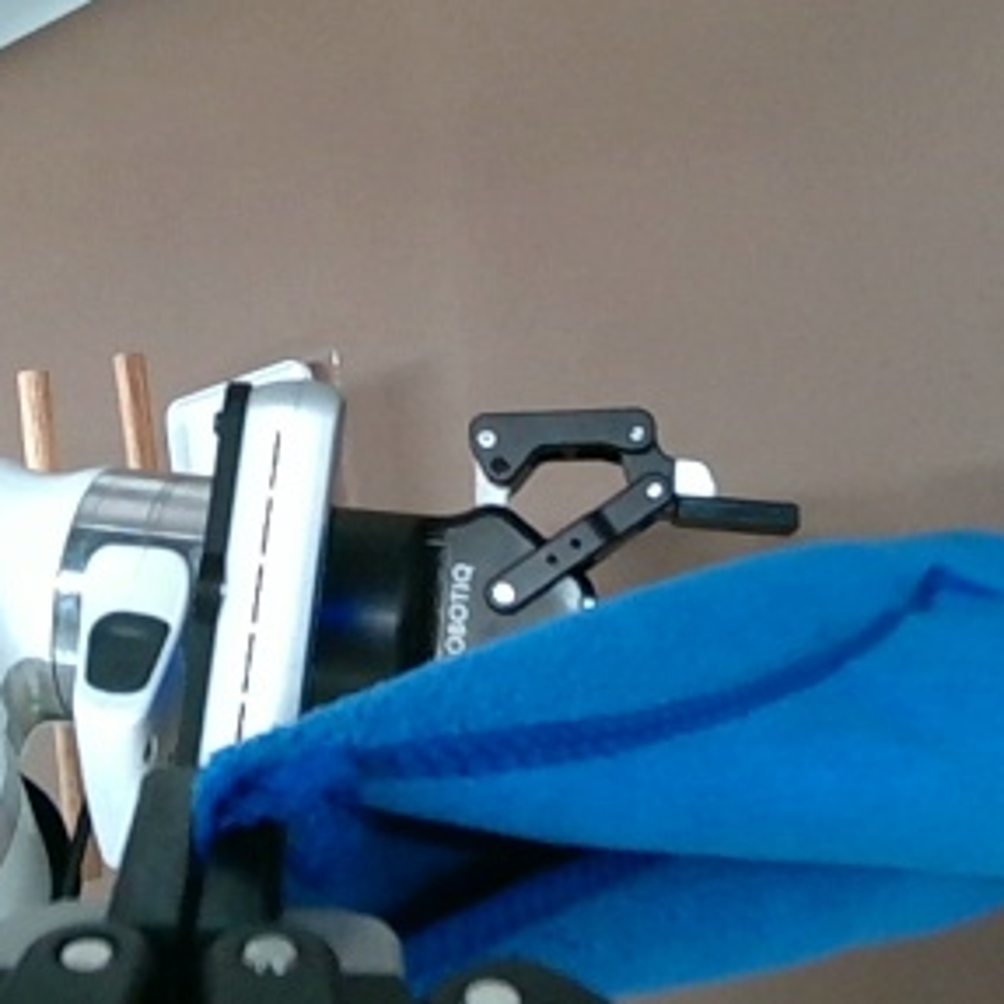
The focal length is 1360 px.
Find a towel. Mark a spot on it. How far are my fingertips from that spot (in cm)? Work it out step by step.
Where the fingertips would meet: pixel (220, 855), depth: about 16.4 cm
Towel: pixel (757, 743), depth: about 17.8 cm
Ahead = object depth - fingertip depth = 17.8 - 16.4 = 1.4 cm
Right of the fingertips: about 7.0 cm
Down from the fingertips: about -0.9 cm
Distance = sqrt(ahead^2 + right^2 + down^2) = sqrt(1.4^2 + 7.0^2 + (-0.9)^2) = 7.2 cm
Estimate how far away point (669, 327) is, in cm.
59.8
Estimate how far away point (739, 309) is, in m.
0.578
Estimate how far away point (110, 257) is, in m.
0.857
